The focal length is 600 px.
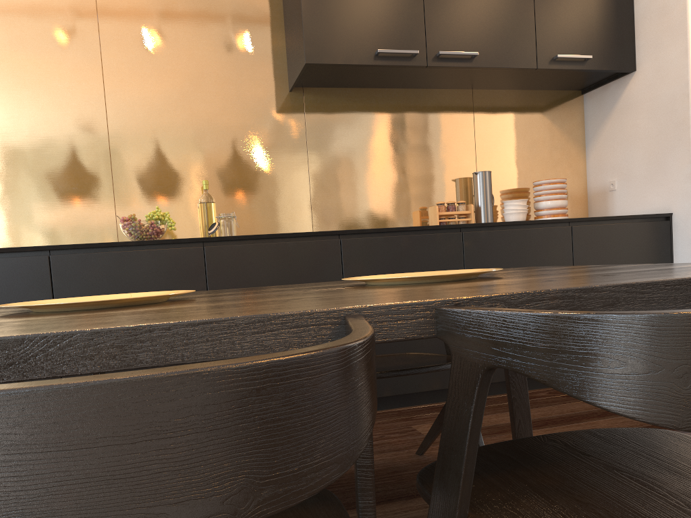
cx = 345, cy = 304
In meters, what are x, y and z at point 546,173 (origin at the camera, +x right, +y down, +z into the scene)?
(1.31, -0.85, 3.87)

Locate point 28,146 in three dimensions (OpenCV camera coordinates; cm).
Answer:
(-164, -81, 307)

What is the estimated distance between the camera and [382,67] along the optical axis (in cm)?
308

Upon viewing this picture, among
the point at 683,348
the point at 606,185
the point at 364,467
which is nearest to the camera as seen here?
the point at 683,348

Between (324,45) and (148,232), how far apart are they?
1.27m

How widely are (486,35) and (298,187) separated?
1.31 metres

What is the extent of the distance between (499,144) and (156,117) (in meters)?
2.07

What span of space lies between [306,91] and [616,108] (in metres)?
1.89

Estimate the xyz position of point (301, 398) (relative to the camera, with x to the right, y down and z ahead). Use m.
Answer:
(-0.03, 0.06, 0.41)

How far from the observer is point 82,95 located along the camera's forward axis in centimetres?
313

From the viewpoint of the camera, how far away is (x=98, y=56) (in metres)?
3.14

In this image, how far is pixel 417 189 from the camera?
364 cm

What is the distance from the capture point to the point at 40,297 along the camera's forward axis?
2483 mm

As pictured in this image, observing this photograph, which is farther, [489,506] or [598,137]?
[598,137]

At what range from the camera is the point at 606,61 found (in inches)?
134

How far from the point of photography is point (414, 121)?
11.9ft

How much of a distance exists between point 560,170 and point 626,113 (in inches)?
19.9

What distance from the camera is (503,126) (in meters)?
3.77

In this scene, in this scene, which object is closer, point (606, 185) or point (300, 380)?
point (300, 380)

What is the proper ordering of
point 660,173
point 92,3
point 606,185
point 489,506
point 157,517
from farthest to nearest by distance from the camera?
point 606,185 → point 660,173 → point 92,3 → point 489,506 → point 157,517

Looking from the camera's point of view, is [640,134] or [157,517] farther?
[640,134]

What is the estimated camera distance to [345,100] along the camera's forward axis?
3500 millimetres

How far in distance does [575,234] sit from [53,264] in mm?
2518
